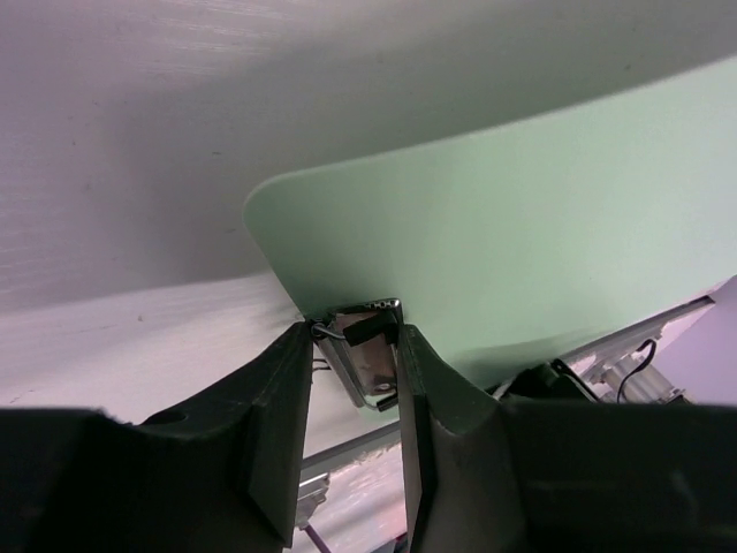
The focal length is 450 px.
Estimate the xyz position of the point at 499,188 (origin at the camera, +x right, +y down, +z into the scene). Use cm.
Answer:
(4.5, -3.3, 15.9)

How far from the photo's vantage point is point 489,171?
153 millimetres

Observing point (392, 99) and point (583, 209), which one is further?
point (583, 209)

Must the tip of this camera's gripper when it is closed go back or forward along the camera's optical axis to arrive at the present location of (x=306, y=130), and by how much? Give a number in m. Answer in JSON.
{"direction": "back", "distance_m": 0.029}

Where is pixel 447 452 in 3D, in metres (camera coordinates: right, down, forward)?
(0.010, 0.023, 0.061)

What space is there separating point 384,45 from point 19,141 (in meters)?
0.084

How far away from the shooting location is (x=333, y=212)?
0.486 ft

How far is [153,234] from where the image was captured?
0.121 metres

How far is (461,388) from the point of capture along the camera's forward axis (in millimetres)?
89

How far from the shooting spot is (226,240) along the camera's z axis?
0.443 feet

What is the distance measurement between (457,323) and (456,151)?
8.1 centimetres

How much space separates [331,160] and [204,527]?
3.89 inches

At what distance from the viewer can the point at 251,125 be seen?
0.112 meters

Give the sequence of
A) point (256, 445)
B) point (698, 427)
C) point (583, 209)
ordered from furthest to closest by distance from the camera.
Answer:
point (583, 209), point (256, 445), point (698, 427)

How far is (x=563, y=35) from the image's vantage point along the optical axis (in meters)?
0.141

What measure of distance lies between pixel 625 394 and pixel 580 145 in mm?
603

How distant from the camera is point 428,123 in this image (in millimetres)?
140

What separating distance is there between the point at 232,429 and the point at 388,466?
1.315 feet

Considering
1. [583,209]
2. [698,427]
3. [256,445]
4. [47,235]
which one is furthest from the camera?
[583,209]

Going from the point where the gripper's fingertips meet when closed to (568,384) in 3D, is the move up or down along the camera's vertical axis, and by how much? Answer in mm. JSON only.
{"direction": "down", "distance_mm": 41}

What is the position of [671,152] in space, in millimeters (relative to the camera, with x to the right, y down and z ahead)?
(112, -48, 166)

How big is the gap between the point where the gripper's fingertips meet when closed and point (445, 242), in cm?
4.9

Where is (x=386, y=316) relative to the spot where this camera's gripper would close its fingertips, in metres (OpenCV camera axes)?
(0.011, -0.004, 0.014)

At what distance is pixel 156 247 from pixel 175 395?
0.273 feet

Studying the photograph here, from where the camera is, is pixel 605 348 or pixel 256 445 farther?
pixel 605 348

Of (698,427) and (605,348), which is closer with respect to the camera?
(698,427)

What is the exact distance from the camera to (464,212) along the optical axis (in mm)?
162
